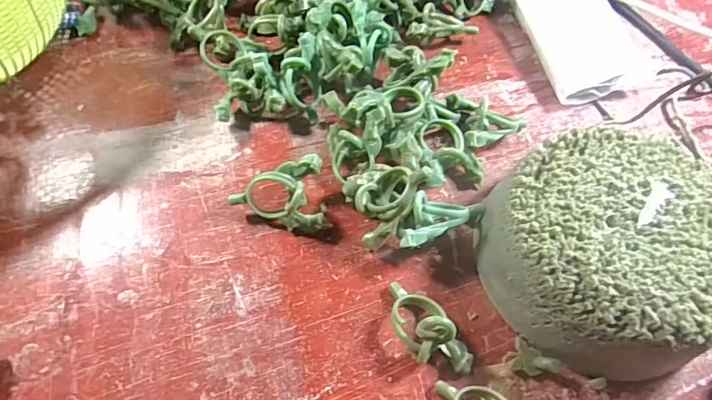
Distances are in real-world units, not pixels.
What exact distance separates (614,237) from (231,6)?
26.1cm

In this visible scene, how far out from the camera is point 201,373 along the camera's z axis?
19.1 centimetres

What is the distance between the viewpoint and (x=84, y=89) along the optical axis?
264 mm

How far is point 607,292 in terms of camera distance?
0.171m

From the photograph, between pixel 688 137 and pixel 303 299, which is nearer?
pixel 303 299

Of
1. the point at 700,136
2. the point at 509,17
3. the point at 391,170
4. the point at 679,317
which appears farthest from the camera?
the point at 509,17

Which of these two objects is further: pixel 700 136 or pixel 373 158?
pixel 700 136

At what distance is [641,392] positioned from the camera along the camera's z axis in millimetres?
196

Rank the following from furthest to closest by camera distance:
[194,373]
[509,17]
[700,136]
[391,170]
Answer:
[509,17] > [700,136] > [391,170] > [194,373]

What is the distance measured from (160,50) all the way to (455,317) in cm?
23.4

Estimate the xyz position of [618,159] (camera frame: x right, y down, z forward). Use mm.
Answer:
(115, -18, 201)

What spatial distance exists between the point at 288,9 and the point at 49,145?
0.496 feet

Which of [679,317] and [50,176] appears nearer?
[679,317]

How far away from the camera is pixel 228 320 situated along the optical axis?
0.203 m

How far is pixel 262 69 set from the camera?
9.60 inches

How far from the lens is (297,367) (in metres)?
0.194

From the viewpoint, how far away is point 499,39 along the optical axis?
301mm

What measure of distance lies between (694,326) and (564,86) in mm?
152

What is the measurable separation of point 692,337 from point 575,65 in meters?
0.168

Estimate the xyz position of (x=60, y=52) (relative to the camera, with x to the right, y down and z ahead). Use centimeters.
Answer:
(-17.9, -8.9, 27.5)

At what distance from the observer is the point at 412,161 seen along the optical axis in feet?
0.725

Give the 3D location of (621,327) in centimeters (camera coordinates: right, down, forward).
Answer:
(9.9, 4.8, 17.0)

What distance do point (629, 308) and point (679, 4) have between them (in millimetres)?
275
